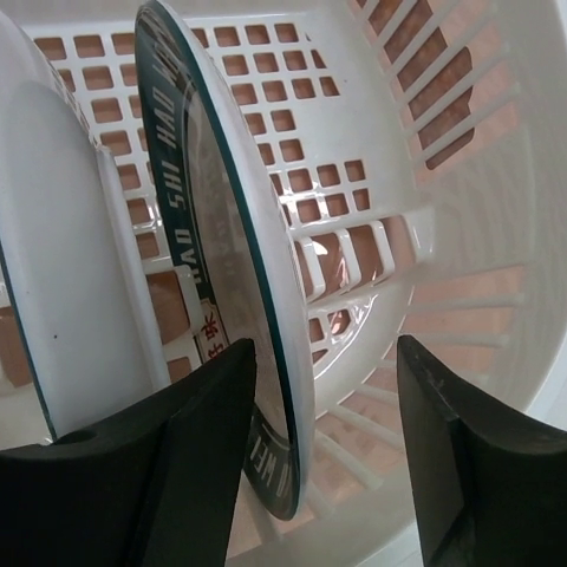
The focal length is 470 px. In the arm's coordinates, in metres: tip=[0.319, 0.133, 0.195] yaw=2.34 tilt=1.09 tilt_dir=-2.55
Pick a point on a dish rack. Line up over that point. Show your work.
Dish rack: at (423, 129)
Going straight down, the gripper lands at: (259, 361)
Offset right in the image ≈ 0.098 m
Offset up in the image ≈ 0.149 m
Image right, in the arm's axes = (cos(yaw), sin(yaw)) = (cos(2.34), sin(2.34)) = (-0.696, 0.718)
Image up, in the arm's axes = (-sin(yaw), cos(yaw)) = (-0.718, -0.696)
Move = offset right × image right + offset up × image up = 0.098 × (-0.696, 0.718) + 0.149 × (-0.718, -0.696) = (-0.175, -0.033) m
Target = tip + move = (0.319, 0.133) + (-0.175, -0.033) = (0.144, 0.100) m
Length of the move = √((-0.175)² + (-0.033)²) = 0.178 m
Lined up before moving (within 0.02 m)? 0.178 ≥ 0.02, so no
